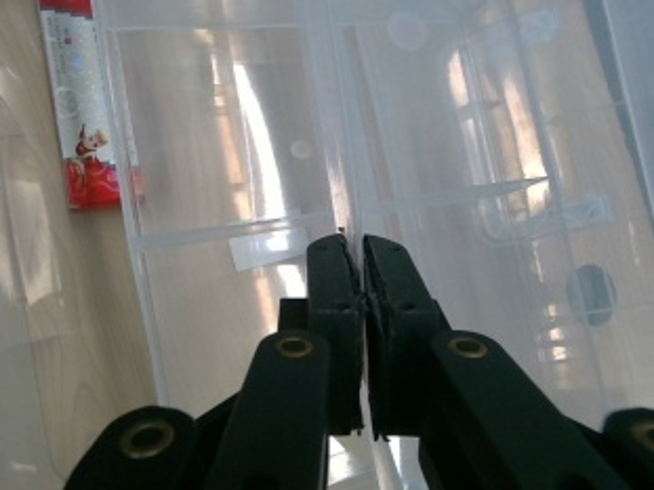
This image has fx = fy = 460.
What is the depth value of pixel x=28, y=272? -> 25.2 cm
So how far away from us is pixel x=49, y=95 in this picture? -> 26.6 cm
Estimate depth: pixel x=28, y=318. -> 24.9 cm
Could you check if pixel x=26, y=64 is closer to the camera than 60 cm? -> yes
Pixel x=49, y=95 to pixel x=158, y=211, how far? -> 9.3 cm
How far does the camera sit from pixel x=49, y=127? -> 26.4 cm
